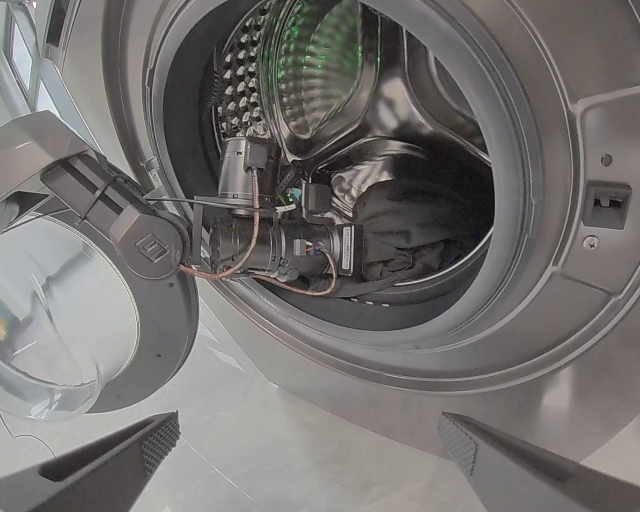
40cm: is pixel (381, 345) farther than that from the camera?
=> No.
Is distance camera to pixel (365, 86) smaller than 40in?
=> Yes.
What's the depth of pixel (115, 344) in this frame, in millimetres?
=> That's 312mm.
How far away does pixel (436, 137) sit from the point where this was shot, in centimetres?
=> Approximately 37.2cm.
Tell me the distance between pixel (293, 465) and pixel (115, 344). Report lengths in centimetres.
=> About 39.4cm.
